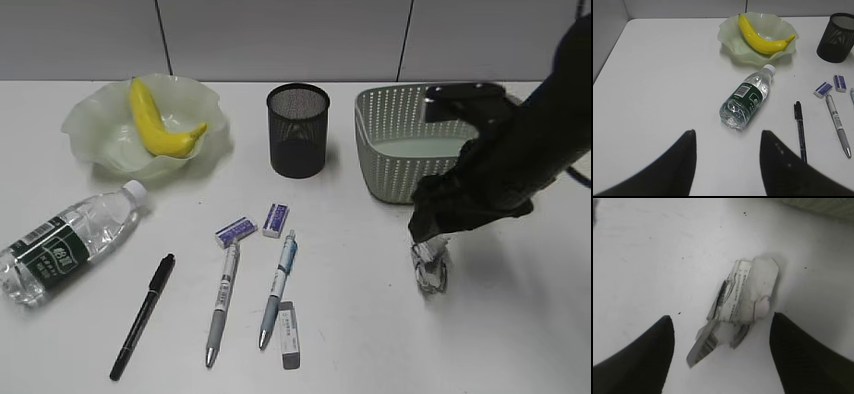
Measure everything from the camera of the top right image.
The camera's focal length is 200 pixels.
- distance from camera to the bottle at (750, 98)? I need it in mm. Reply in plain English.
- Its depth is about 388 mm.
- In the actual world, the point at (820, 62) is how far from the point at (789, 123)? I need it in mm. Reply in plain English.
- That's roughly 231 mm.
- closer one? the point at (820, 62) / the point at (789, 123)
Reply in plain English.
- I'd say the point at (789, 123).
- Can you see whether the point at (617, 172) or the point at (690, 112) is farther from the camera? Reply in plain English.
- The point at (690, 112), by depth.
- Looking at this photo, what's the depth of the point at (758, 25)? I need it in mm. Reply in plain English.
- Roughly 612 mm.
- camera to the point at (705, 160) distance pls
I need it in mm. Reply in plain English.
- 357 mm, roughly.
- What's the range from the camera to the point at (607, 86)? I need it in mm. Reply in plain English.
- Close to 477 mm.
